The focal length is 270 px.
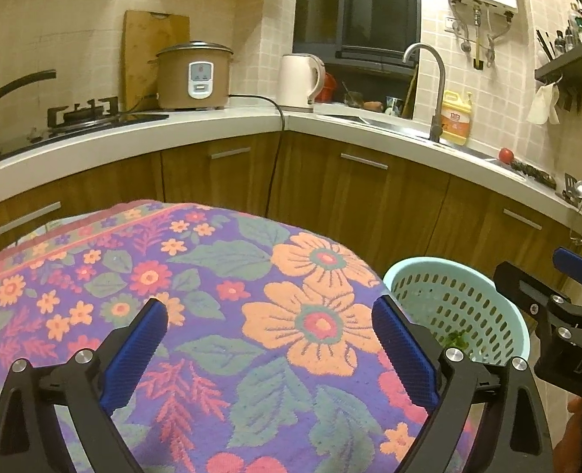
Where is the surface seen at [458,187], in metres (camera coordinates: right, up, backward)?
(0.446, 0.125, -0.590)

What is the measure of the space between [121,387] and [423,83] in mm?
1336

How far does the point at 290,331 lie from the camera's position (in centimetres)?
20.5

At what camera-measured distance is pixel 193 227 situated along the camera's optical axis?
322 mm

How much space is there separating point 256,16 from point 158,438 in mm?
1471

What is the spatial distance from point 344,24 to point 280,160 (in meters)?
0.959

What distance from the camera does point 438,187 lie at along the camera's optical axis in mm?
625

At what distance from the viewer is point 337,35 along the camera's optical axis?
3.587 ft

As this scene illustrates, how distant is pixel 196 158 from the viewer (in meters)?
0.551

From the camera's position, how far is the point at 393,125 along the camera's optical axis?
107.6 cm

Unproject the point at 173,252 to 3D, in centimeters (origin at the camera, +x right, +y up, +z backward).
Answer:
(-13.0, -1.9, -27.3)

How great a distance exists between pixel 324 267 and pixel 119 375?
0.785 ft

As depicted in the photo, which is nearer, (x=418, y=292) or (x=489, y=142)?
(x=418, y=292)

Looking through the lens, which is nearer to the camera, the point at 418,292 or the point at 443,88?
the point at 418,292

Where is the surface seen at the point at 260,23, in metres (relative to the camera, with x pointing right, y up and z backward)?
(-0.125, 1.030, -0.970)

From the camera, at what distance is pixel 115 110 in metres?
0.573

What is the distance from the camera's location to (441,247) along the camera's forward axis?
0.677 metres

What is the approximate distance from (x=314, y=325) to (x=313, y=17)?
1628 millimetres

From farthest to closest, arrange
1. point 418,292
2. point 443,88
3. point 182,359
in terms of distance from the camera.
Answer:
point 443,88 → point 418,292 → point 182,359

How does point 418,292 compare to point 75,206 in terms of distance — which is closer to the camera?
point 75,206

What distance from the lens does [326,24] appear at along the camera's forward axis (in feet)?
3.696

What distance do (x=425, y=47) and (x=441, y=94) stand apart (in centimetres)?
19.7

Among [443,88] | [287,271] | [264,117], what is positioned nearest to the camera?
[287,271]
